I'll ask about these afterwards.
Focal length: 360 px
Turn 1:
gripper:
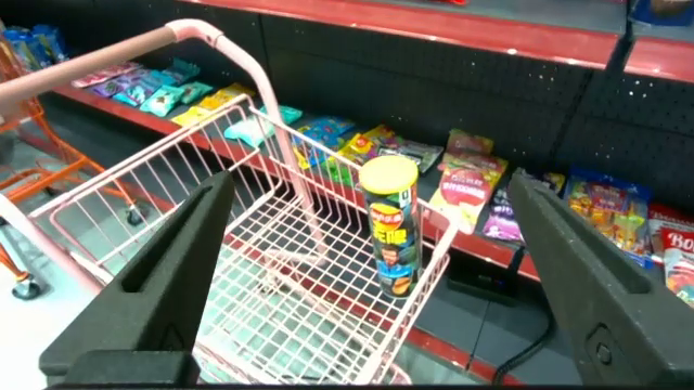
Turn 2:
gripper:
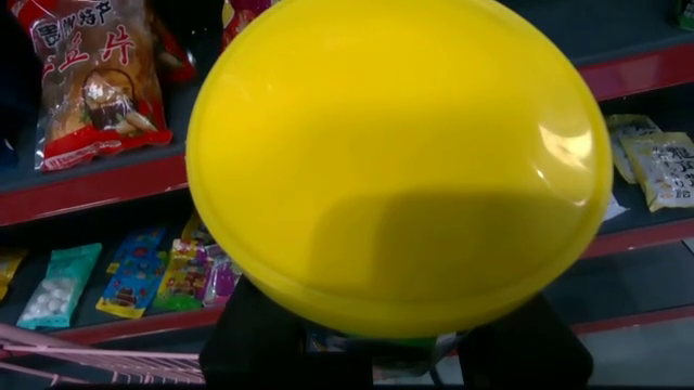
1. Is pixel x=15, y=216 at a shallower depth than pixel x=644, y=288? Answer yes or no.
yes
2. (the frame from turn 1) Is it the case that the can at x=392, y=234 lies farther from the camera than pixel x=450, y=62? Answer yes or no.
no
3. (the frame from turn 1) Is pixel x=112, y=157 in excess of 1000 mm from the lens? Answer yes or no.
yes
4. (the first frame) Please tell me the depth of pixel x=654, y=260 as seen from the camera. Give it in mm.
664 mm
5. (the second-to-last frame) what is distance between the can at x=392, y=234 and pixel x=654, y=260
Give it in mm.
577 mm
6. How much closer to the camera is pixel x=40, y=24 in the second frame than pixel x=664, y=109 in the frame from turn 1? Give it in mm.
229 mm
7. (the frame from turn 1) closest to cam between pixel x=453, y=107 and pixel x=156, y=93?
pixel x=453, y=107
